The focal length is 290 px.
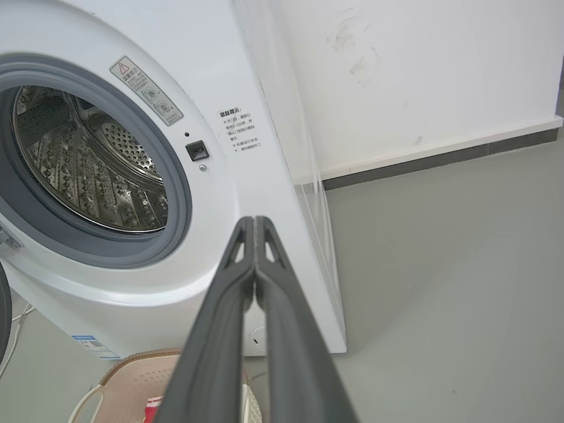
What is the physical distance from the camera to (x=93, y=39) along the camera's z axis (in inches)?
10.38

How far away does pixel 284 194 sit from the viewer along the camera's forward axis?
34.7cm

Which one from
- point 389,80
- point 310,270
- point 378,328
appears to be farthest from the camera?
point 389,80

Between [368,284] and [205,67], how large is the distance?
608 millimetres

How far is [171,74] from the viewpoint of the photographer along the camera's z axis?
10.48 inches

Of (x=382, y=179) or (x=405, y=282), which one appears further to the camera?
(x=382, y=179)

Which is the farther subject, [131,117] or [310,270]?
[310,270]

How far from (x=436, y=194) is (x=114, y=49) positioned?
2.851 ft

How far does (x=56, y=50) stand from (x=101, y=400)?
572 mm

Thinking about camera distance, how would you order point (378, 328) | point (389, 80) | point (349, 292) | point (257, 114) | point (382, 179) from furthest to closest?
point (382, 179) > point (389, 80) > point (349, 292) > point (378, 328) > point (257, 114)

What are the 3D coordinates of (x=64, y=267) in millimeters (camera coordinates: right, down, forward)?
(-409, 106, 497)

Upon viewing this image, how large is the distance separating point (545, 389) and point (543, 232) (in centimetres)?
35.5

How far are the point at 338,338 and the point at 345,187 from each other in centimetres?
60.7

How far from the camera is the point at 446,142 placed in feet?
3.007

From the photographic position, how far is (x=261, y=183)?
0.337 meters

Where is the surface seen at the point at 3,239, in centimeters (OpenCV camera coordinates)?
(-48.3, 5.0, 44.1)

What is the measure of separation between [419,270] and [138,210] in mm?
716

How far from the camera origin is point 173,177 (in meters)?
0.359

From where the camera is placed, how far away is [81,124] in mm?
721

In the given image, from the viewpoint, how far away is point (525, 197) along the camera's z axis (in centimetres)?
76.8

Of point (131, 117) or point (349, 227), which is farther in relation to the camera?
point (349, 227)

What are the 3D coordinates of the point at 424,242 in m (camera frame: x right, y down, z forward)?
(0.351, 0.076, 0.754)

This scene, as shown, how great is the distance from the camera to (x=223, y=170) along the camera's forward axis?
0.348 meters
